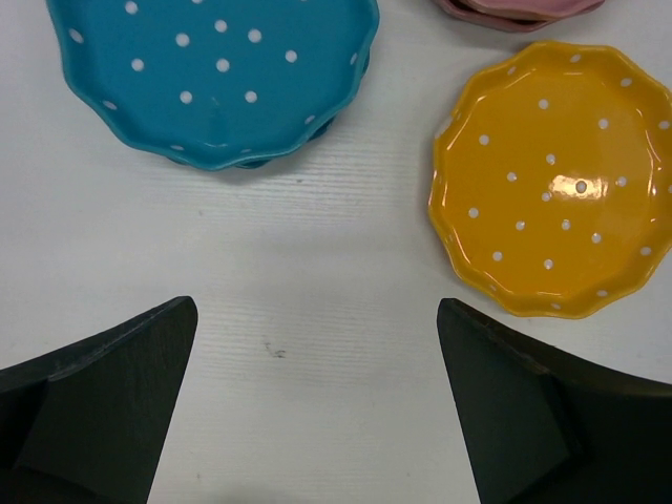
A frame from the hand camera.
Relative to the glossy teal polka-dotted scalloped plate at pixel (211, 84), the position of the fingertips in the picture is lower.
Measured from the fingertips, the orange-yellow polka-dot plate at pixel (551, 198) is 0.23 m away.
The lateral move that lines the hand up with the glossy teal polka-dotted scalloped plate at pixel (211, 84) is 0.07 m to the left.
